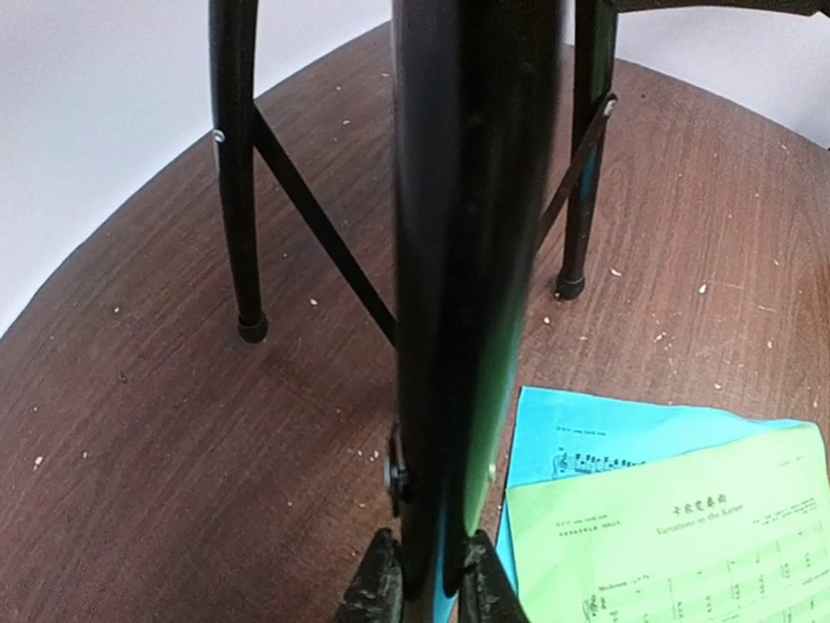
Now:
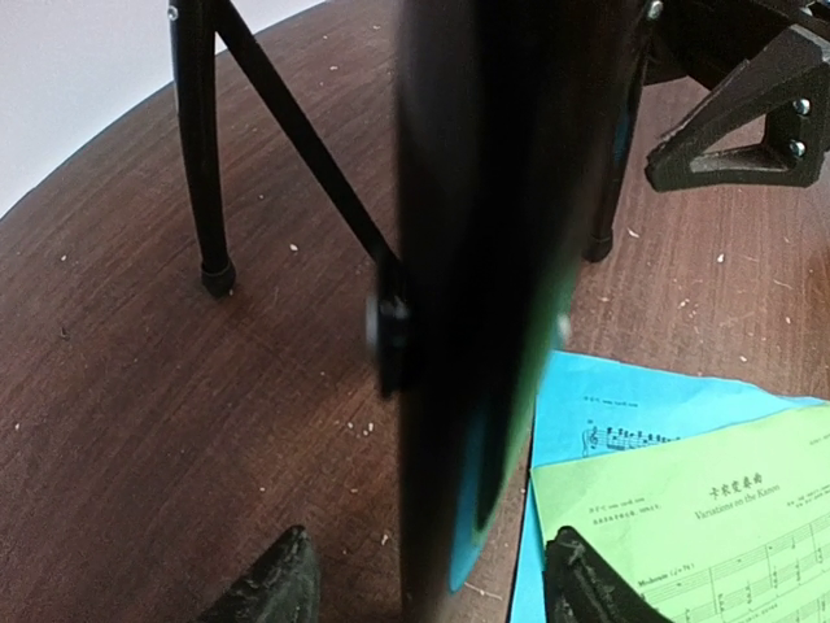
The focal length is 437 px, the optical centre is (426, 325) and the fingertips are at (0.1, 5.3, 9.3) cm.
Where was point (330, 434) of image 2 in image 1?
[343, 460]
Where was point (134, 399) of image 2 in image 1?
[185, 432]
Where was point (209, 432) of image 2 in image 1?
[247, 459]
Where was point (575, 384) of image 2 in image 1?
[549, 416]
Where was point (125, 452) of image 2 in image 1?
[179, 475]
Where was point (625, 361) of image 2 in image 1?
[598, 394]
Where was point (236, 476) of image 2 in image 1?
[269, 494]
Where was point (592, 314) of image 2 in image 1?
[569, 353]
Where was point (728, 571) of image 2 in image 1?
[688, 582]
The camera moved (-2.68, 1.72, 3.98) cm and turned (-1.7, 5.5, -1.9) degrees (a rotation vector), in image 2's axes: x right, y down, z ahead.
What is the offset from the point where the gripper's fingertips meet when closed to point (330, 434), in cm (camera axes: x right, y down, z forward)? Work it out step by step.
Same point in image 1: (343, 460)
Lens distortion: small
With the camera's turn undone = (343, 460) rotated by (1.7, -5.5, 1.9) degrees = (295, 445)
Disparity in x = 295 - 330 = -35 px
Pixels from centre = 295 - 426 = -131 px
Depth = (focal length × move right - pixels from centre × move ahead) / disparity = (437 × (-2.68) - (-131) × 3.98) / (-35) = (-1171.16 - (-521.38)) / (-35) = -649.78 / (-35) = 18.6 cm
Right of the camera ≈ -4.2 cm
Down from the camera ≈ 4.8 cm
Offset = (right, down, depth) - fingertips = (-4.2, 4.8, 18.6) - (0.1, 5.3, 9.3) = (-4.3, -0.5, 9.3) cm
Would the fingertips close on that exact spot? no
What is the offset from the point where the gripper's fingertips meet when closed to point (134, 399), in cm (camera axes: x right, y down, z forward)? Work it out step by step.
Same point in image 1: (185, 432)
Lens distortion: too large to triangulate
Depth ≈ 18.5 cm
Right of the camera ≈ -14.8 cm
Down from the camera ≈ 3.7 cm
Offset = (right, down, depth) - fingertips = (-14.8, 3.7, 18.5) - (0.1, 5.3, 9.3) = (-14.9, -1.6, 9.2) cm
Would the fingertips close on that exact spot? no
